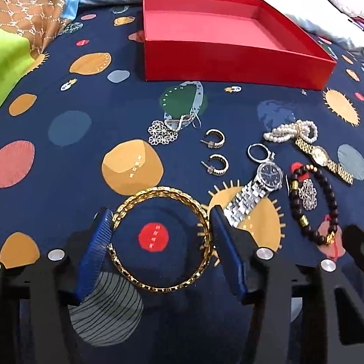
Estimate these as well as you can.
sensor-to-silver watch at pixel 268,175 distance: 0.16m
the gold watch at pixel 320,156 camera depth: 0.18m
